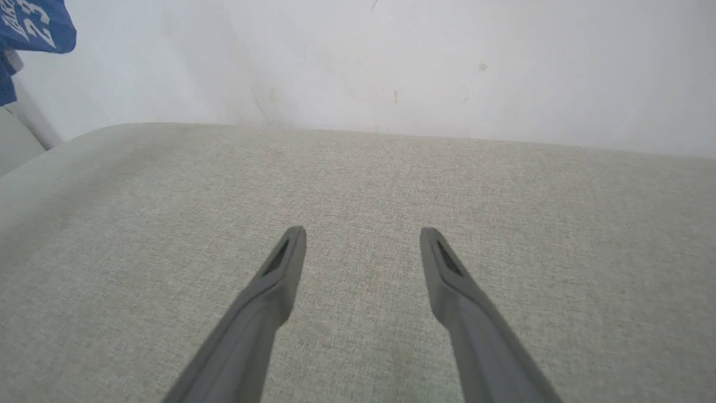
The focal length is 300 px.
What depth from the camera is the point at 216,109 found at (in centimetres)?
62.0

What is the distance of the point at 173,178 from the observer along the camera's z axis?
0.993ft

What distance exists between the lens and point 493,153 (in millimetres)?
306

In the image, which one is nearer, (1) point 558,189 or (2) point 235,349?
(2) point 235,349

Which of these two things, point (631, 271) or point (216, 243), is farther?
point (216, 243)

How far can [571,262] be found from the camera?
175 millimetres

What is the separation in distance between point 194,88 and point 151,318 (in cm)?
56.2

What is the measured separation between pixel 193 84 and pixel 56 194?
1.213ft

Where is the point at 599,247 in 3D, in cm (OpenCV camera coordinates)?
(15.7, 3.0, 18.4)

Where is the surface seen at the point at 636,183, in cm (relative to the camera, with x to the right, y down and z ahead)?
(23.9, -1.6, 24.2)

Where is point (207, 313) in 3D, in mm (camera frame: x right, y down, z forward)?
(-87, 65, 169)

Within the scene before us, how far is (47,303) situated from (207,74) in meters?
0.500

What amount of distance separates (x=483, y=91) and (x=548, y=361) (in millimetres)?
404

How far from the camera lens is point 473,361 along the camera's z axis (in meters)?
0.066

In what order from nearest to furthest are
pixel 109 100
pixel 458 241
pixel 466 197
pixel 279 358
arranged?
1. pixel 279 358
2. pixel 458 241
3. pixel 466 197
4. pixel 109 100

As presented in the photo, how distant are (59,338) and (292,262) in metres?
0.184

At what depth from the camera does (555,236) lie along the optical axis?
7.64 inches

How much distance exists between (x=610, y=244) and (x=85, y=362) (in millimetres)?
322

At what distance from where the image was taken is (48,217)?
0.269 meters

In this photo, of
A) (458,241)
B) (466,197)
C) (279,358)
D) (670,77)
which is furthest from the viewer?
(670,77)

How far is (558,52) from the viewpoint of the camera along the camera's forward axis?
0.385 metres

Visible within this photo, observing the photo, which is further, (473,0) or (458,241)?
(473,0)

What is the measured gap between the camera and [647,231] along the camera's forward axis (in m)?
0.192
